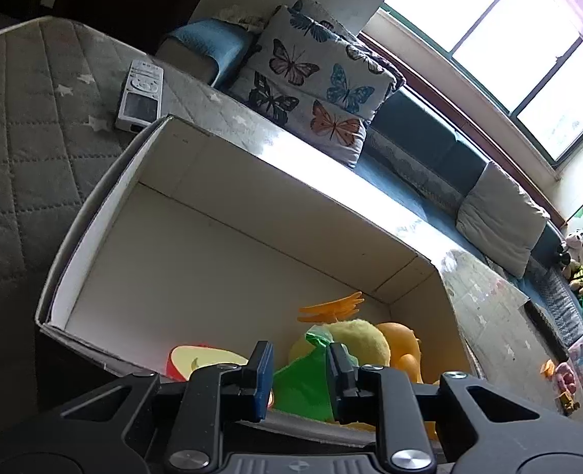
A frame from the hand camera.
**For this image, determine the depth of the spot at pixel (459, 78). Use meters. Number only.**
2.231

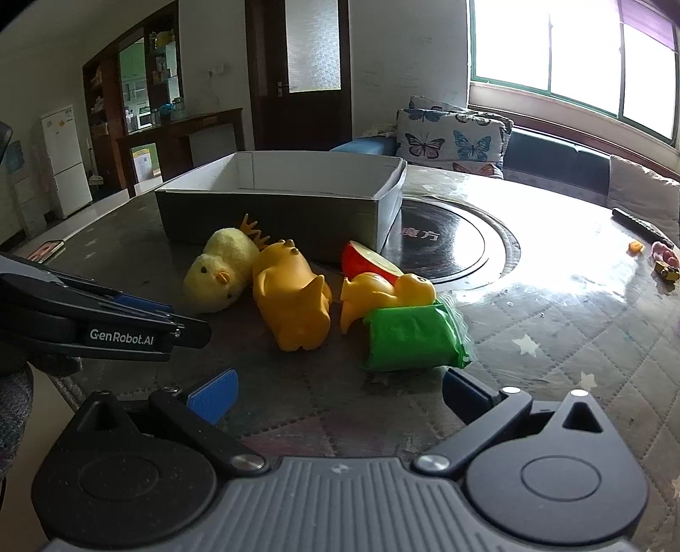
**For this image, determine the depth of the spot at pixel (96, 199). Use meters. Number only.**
3.188

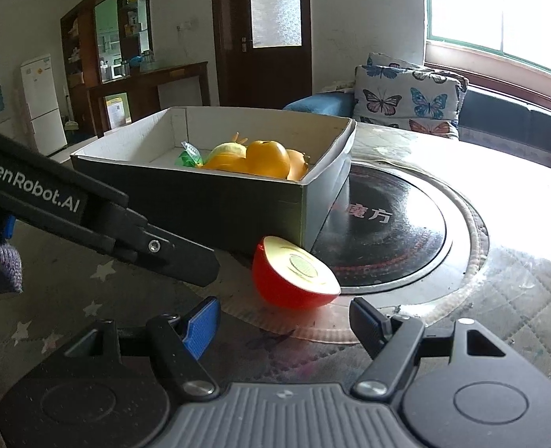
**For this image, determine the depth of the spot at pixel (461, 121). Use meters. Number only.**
1.420

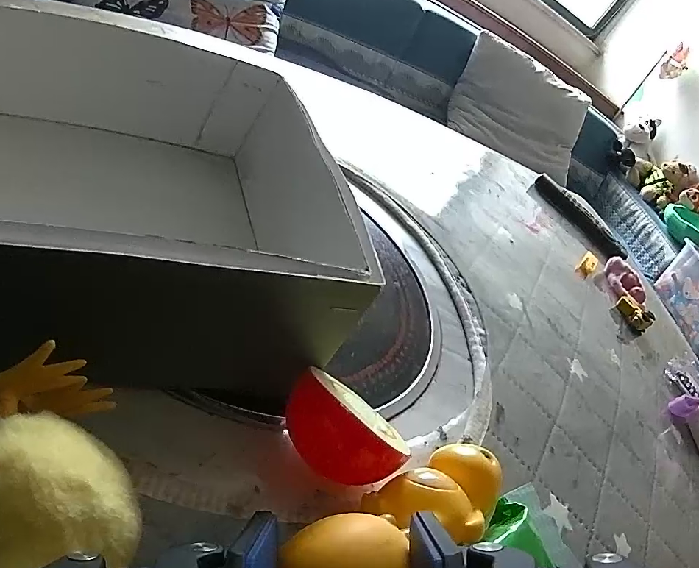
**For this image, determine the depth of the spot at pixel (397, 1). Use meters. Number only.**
1.750

